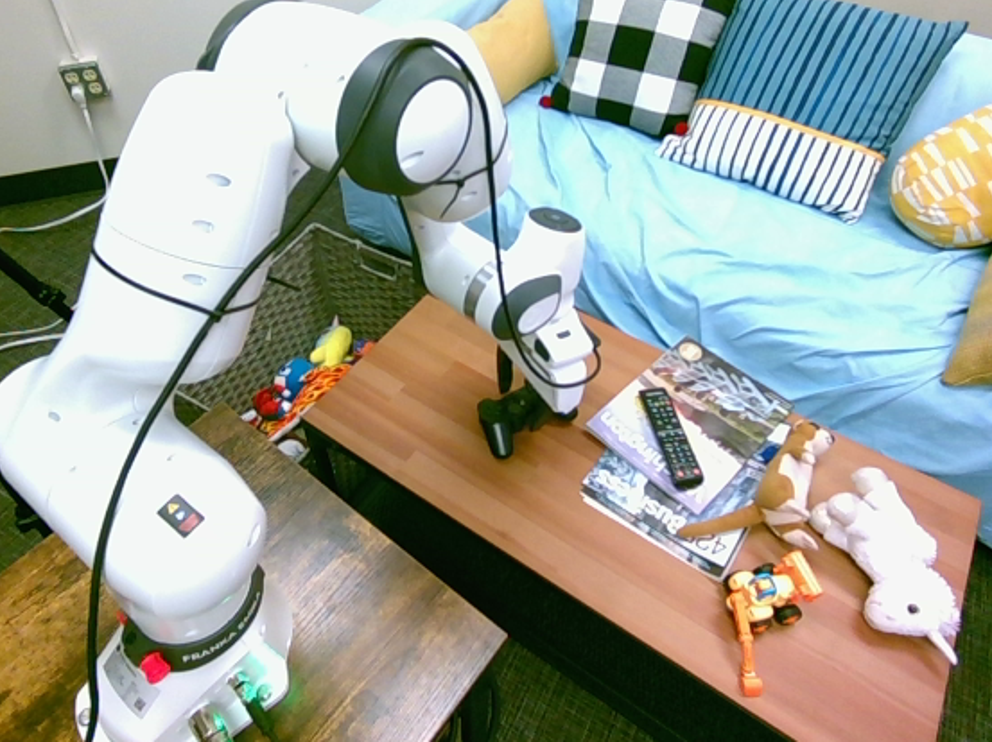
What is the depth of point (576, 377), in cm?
91.0
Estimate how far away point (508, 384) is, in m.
1.08
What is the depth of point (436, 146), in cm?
44.7
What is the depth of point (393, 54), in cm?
43.4
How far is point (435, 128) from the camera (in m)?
0.44
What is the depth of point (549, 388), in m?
0.94
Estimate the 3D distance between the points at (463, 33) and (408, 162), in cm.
16.6
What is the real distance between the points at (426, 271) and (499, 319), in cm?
11.6
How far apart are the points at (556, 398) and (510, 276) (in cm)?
20.8
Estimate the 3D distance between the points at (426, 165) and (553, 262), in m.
0.40
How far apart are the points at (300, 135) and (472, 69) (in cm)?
15.3
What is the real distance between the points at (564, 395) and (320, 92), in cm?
57.7
